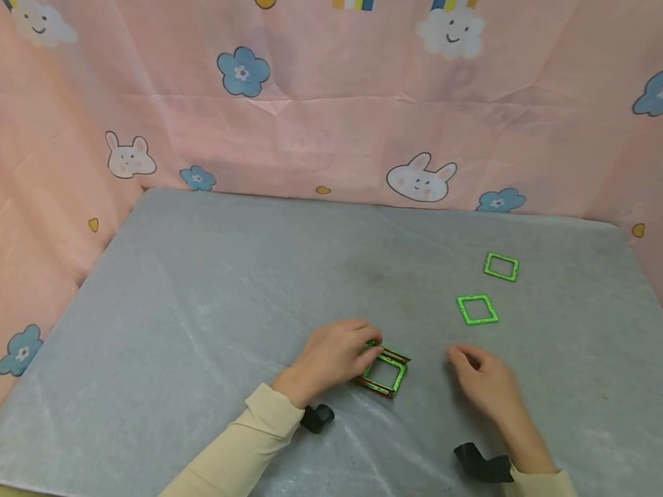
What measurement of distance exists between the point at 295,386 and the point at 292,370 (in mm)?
22

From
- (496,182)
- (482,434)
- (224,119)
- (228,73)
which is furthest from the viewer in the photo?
(496,182)

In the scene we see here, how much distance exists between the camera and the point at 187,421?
1.511 feet

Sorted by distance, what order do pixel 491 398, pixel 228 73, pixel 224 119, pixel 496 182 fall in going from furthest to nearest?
pixel 496 182, pixel 224 119, pixel 228 73, pixel 491 398

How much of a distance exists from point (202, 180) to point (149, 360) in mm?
415

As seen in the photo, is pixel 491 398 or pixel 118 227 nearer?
pixel 491 398

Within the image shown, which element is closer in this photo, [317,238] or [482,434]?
[482,434]

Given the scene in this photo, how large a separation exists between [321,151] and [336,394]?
1.495ft

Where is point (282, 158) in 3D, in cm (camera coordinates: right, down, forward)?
(-9.5, -19.2, 63.7)

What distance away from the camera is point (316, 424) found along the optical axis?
16.43 inches

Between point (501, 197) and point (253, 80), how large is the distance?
0.519m

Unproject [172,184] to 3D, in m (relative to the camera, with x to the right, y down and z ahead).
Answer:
(-0.358, -0.159, 0.732)

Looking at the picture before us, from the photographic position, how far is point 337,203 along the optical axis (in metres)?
0.736

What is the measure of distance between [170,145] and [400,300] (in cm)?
55.6

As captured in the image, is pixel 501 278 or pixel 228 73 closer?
pixel 228 73

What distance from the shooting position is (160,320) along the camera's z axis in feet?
1.817

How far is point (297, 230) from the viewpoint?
68.5 cm

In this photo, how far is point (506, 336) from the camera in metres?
0.547

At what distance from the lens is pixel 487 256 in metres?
0.639

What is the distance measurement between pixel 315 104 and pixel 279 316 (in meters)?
0.399

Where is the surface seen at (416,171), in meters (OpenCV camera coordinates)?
(0.160, -0.162, 0.641)

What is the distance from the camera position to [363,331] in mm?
437

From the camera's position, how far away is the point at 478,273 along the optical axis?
61.2 cm
